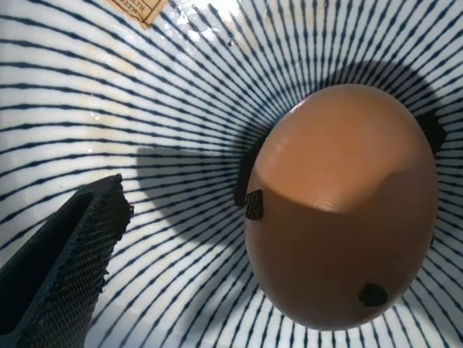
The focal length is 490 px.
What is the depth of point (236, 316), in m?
0.165
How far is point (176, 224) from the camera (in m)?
0.148
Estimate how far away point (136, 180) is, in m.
0.139
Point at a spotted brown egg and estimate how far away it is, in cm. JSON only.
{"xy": [340, 205], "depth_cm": 9.6}
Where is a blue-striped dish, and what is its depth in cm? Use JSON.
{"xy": [81, 68], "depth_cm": 12.1}
